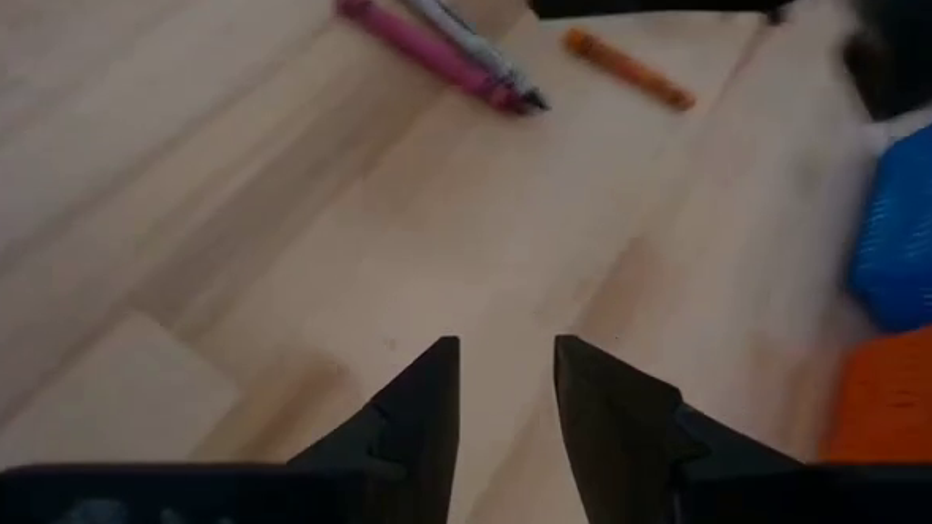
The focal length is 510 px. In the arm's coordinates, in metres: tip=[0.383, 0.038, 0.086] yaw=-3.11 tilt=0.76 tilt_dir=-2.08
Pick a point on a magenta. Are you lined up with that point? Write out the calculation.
Magenta: pixel (424, 48)
Spot straight below the gripper: (389, 387)
Gap right in the image ≈ 0.004 m
Gap up in the image ≈ 0.138 m
Image right, in the arm's axes = (cos(yaw), sin(yaw)) = (cos(-3.11), sin(-3.11)) = (-1.000, -0.032)
Image up, in the arm's axes = (-sin(yaw), cos(yaw)) = (0.032, -1.000)
Move = gap right × image right + gap up × image up = 0.004 × (-1.000, -0.032) + 0.138 × (0.032, -1.000) = (0.000, -0.138) m
Goal = tip + move = (0.383, 0.038) + (0.000, -0.138) = (0.383, -0.100) m
Distance to move = √(0.000² + (-0.138)²) = 0.138 m
Lined up (within 0.02 m)? 0.138 ≥ 0.02, so no
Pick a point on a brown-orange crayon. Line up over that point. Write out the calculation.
Brown-orange crayon: pixel (630, 72)
Spot straight below the gripper: (389, 387)
Gap right in the image ≈ 0.119 m
Gap up in the image ≈ 0.165 m
Image right, in the arm's axes = (cos(yaw), sin(yaw)) = (cos(-3.11), sin(-3.11)) = (-1.000, -0.032)
Image up, in the arm's axes = (-sin(yaw), cos(yaw)) = (0.032, -1.000)
Move = gap right × image right + gap up × image up = 0.119 × (-1.000, -0.032) + 0.165 × (0.032, -1.000) = (-0.114, -0.169) m
Goal = tip + move = (0.383, 0.038) + (-0.114, -0.169) = (0.269, -0.131) m
Distance to move = √((-0.114)² + (-0.169)²) = 0.204 m
Lined up to begin with (within 0.02 m)? 0.204 ≥ 0.02, so no
